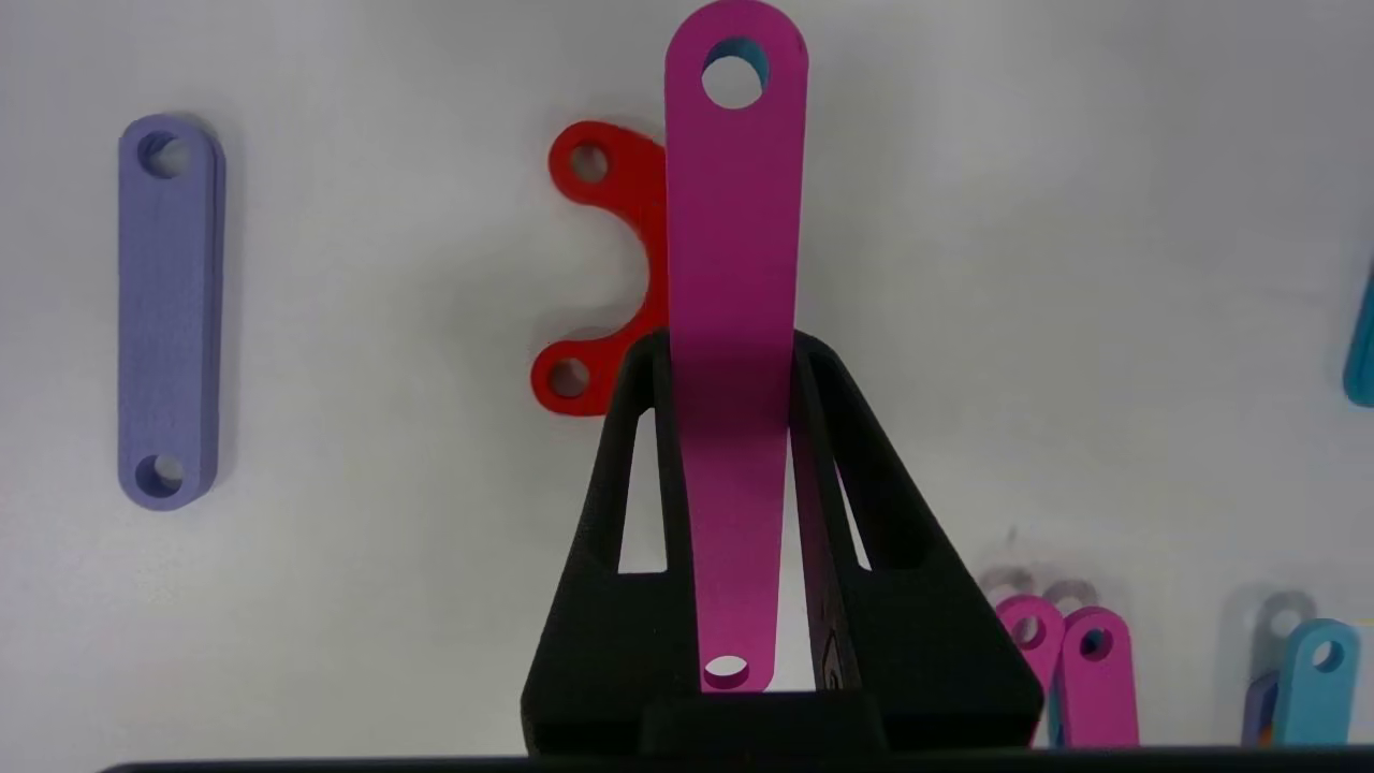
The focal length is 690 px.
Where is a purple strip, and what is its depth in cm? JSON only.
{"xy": [167, 312], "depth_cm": 15.5}
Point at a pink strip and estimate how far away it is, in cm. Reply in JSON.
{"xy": [735, 270], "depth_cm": 11.2}
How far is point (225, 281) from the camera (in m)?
0.16
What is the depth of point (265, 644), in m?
0.17
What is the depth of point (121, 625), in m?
0.17
